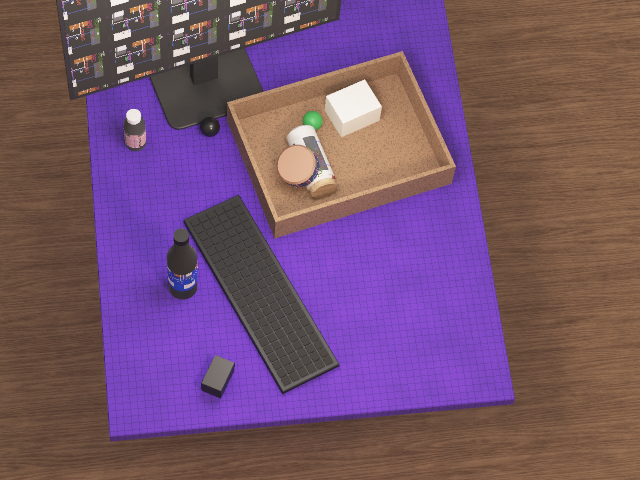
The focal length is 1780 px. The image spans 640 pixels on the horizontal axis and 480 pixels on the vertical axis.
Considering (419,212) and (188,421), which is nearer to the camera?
(188,421)

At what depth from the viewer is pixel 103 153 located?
377.0 cm

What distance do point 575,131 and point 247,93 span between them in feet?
3.58

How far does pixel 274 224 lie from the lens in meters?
3.65

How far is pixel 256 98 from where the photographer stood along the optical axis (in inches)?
148.31

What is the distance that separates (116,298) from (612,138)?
60.91 inches

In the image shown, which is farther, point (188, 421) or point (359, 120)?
point (359, 120)

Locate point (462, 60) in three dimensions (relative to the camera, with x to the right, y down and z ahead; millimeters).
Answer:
(372, -468, 4650)

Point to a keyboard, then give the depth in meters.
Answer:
(261, 294), 3.623 meters

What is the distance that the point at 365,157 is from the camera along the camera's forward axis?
3.80 m

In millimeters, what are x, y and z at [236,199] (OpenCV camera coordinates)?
(-174, -84, 3718)

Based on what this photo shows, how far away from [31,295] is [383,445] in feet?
3.01

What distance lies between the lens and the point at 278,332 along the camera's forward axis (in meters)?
3.59

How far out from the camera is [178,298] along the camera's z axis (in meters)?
3.62

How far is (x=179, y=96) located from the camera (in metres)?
3.83

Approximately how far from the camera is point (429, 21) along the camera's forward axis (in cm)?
396.4

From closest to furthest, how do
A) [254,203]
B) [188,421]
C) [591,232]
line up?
[188,421], [254,203], [591,232]

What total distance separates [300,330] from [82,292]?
0.88 m

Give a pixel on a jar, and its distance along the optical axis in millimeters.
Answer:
(325, 171), 3705 millimeters
